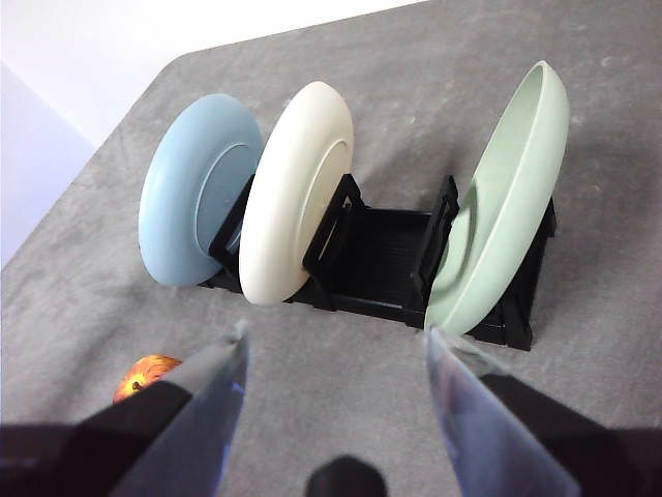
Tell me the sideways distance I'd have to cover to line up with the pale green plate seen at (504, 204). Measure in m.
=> 0.084 metres right
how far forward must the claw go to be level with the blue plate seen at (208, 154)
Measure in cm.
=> 31.5 centimetres
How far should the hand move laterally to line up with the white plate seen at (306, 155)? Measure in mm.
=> 22 millimetres left
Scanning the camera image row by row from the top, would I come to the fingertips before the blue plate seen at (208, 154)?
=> No
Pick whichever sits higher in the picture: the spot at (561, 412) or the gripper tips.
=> The gripper tips
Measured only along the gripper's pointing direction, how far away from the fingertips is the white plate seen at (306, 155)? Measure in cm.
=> 21.7 centimetres
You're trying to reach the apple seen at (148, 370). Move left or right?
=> Left
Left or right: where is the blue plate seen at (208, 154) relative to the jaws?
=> Left
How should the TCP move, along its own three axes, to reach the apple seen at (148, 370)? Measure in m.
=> 0.183 metres left; 0.201 metres down; 0.263 metres forward
